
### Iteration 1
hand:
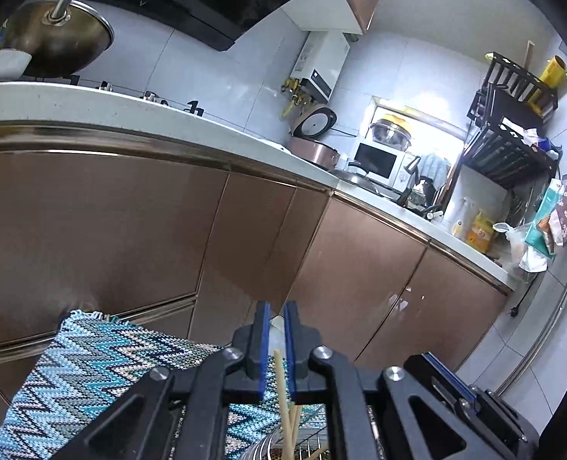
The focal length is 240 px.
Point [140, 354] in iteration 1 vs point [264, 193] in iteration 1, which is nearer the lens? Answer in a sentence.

Point [140, 354] in iteration 1 is closest.

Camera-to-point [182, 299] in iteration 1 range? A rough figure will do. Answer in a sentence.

The camera is 50 centimetres from point [182, 299] in iteration 1.


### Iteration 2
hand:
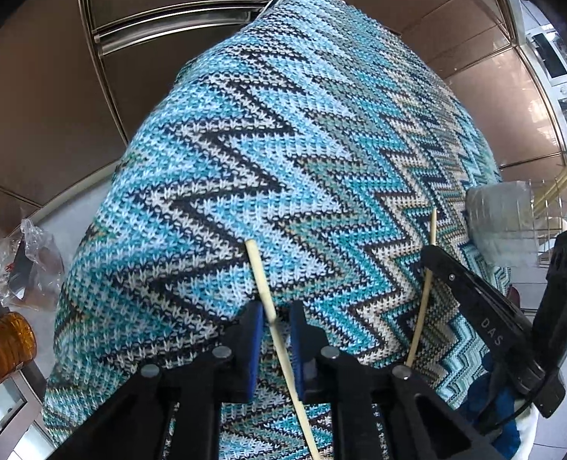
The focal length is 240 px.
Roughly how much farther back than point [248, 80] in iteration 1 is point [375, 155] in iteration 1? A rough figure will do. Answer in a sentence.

My estimate is 35 centimetres.

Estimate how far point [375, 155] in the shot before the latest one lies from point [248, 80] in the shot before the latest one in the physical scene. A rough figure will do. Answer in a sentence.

It comes to 88 centimetres.

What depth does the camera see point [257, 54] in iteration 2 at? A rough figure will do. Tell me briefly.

Approximately 14 centimetres.

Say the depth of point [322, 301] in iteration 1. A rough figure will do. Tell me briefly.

About 102 centimetres from the camera.

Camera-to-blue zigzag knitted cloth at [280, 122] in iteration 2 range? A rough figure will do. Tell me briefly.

Depth: 14 centimetres.

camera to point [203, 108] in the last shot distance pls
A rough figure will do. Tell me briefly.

12 centimetres from the camera.

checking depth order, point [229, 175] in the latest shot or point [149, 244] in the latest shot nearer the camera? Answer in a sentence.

Point [149, 244] in the latest shot sits closer.

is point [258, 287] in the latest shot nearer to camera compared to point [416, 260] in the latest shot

yes

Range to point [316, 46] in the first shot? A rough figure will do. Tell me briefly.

Depth: 108 centimetres.

